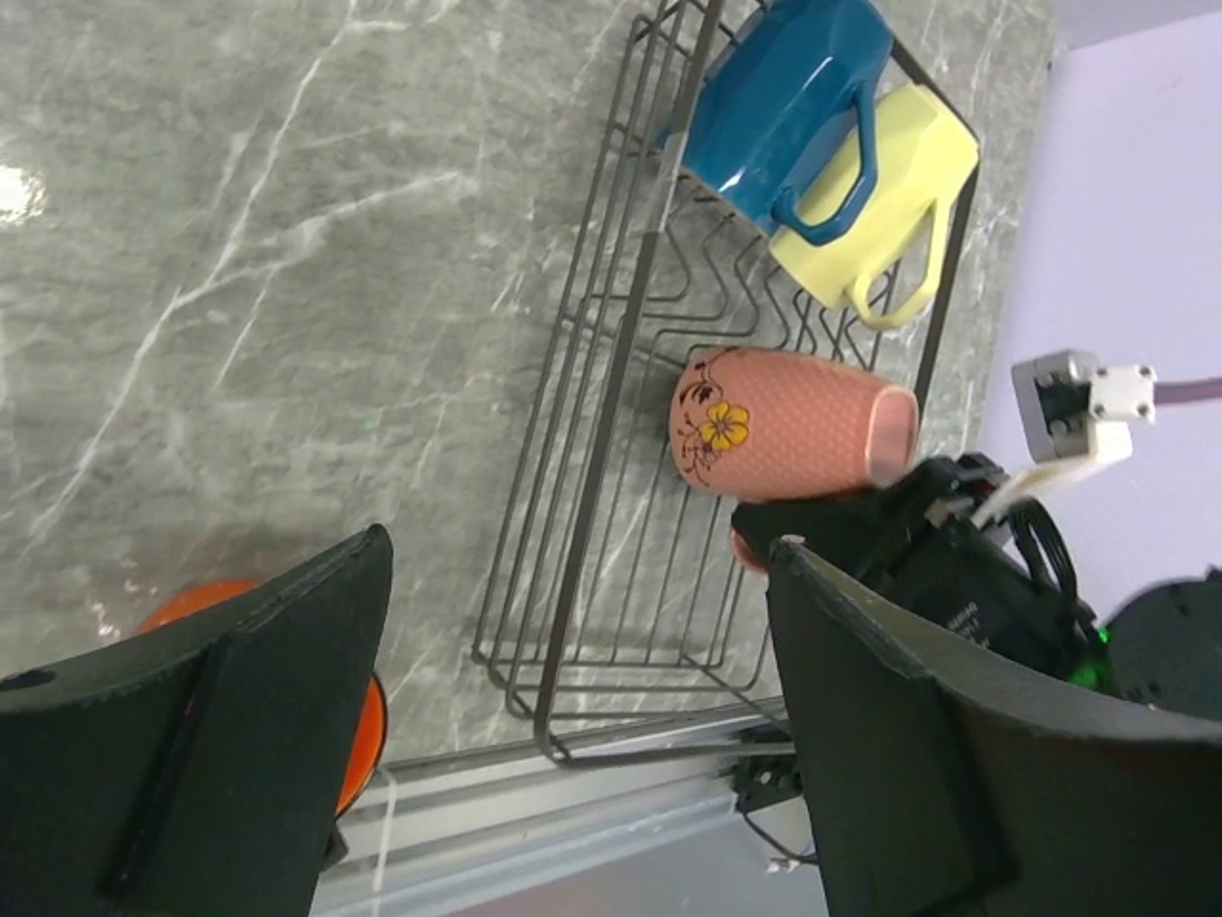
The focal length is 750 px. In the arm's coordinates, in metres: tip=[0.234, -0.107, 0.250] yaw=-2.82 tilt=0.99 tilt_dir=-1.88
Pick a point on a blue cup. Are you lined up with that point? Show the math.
Blue cup: pixel (787, 94)
Spot straight below the gripper: (239, 444)
Error right in the image: about 0.214 m
Error up in the image: about 0.163 m
Image right, in the arm's axes = (cos(yaw), sin(yaw)) = (cos(-2.82), sin(-2.82)) = (-0.949, -0.316)
Image up, in the arm's axes = (-sin(yaw), cos(yaw)) = (0.316, -0.949)
Move = error right * image right + error up * image up = 0.214 * (-0.949, -0.316) + 0.163 * (0.316, -0.949) = (-0.152, -0.222) m
Target = tip + move = (0.234, -0.107) + (-0.152, -0.222) = (0.082, -0.329) m
Length of the move = sqrt((-0.152)^2 + (-0.222)^2) = 0.269 m
Lined up (within 0.02 m)? 0.269 >= 0.02, so no
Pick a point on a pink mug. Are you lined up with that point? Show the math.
Pink mug: pixel (770, 425)
Spot straight below the gripper: (239, 444)
Error right in the image: about 0.205 m
Error up in the image: about 0.008 m
Image right, in the arm's axes = (cos(yaw), sin(yaw)) = (cos(-2.82), sin(-2.82)) = (-0.949, -0.316)
Image up, in the arm's axes = (-sin(yaw), cos(yaw)) = (0.316, -0.949)
Move = error right * image right + error up * image up = 0.205 * (-0.949, -0.316) + 0.008 * (0.316, -0.949) = (-0.192, -0.072) m
Target = tip + move = (0.234, -0.107) + (-0.192, -0.072) = (0.042, -0.179) m
Length of the move = sqrt((-0.192)^2 + (-0.072)^2) = 0.205 m
Lined up (within 0.02 m)? 0.205 >= 0.02, so no
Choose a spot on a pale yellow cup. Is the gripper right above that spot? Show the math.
Pale yellow cup: pixel (927, 148)
Spot straight below the gripper: (239, 444)
Error right in the image: about 0.298 m
Error up in the image: about 0.148 m
Image right, in the arm's axes = (cos(yaw), sin(yaw)) = (cos(-2.82), sin(-2.82)) = (-0.949, -0.316)
Image up, in the arm's axes = (-sin(yaw), cos(yaw)) = (0.316, -0.949)
Move = error right * image right + error up * image up = 0.298 * (-0.949, -0.316) + 0.148 * (0.316, -0.949) = (-0.236, -0.235) m
Target = tip + move = (0.234, -0.107) + (-0.236, -0.235) = (-0.002, -0.342) m
Length of the move = sqrt((-0.236)^2 + (-0.235)^2) = 0.333 m
Lined up (within 0.02 m)? 0.333 >= 0.02, so no
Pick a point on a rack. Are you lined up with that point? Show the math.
Rack: pixel (621, 616)
Spot straight below the gripper: (239, 444)
Error right in the image: about 0.229 m
Error up in the image: about -0.130 m
Image right, in the arm's axes = (cos(yaw), sin(yaw)) = (cos(-2.82), sin(-2.82)) = (-0.949, -0.316)
Image up, in the arm's axes = (-sin(yaw), cos(yaw)) = (0.316, -0.949)
Move = error right * image right + error up * image up = 0.229 * (-0.949, -0.316) + (-0.130) * (0.316, -0.949) = (-0.258, 0.051) m
Target = tip + move = (0.234, -0.107) + (-0.258, 0.051) = (-0.024, -0.056) m
Length of the move = sqrt((-0.258)^2 + 0.051^2) = 0.263 m
Lined up (within 0.02 m)? 0.263 >= 0.02, so no
